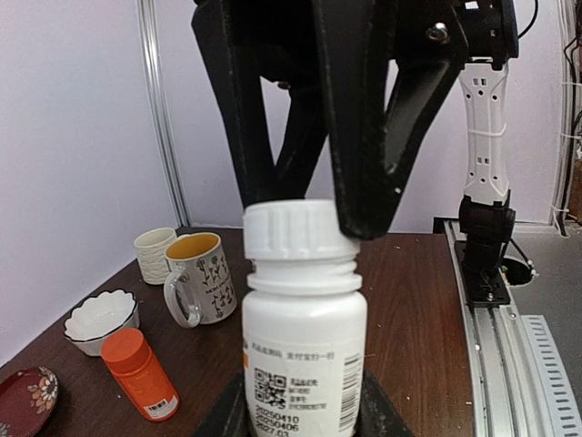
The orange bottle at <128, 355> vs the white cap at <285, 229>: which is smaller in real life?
the white cap
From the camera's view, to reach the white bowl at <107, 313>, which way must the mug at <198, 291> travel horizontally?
left
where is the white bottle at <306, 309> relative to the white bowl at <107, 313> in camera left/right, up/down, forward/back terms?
right 13 inches, up 5 inches and back 16 inches
